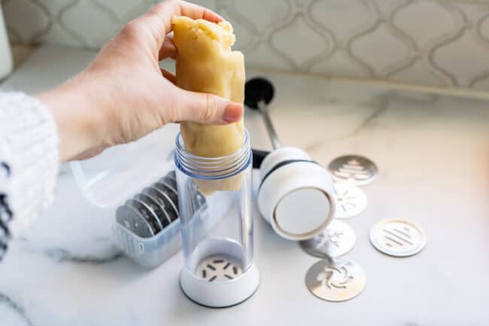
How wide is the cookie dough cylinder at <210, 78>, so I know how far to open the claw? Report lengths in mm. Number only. 47
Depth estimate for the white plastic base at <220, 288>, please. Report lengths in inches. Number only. 30.5
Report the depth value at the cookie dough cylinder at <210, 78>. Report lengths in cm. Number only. 70.4
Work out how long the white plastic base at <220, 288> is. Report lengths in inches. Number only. 2.4
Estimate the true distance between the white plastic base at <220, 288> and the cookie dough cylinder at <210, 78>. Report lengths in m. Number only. 0.177
